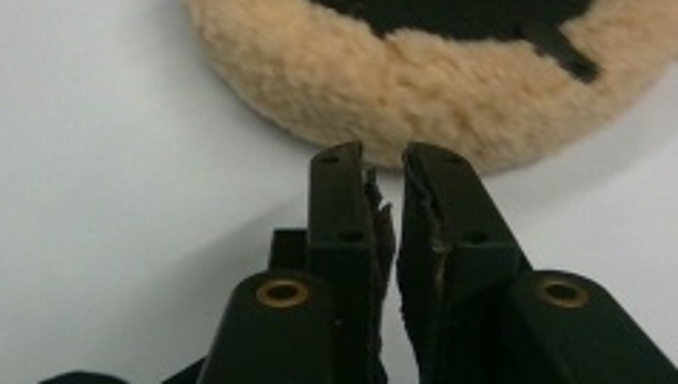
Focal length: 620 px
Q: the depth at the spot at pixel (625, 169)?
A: about 14.9 centimetres
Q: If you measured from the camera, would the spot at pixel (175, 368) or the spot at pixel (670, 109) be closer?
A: the spot at pixel (175, 368)
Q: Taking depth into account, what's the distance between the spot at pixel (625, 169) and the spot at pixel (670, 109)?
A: about 2.5 centimetres
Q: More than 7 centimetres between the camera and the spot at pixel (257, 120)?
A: yes
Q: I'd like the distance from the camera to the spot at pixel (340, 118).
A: about 13.5 centimetres
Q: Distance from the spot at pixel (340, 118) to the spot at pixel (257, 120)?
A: about 2.7 centimetres
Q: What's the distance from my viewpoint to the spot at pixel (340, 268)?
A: about 7.8 centimetres
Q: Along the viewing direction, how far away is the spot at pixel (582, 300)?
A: about 7.2 centimetres
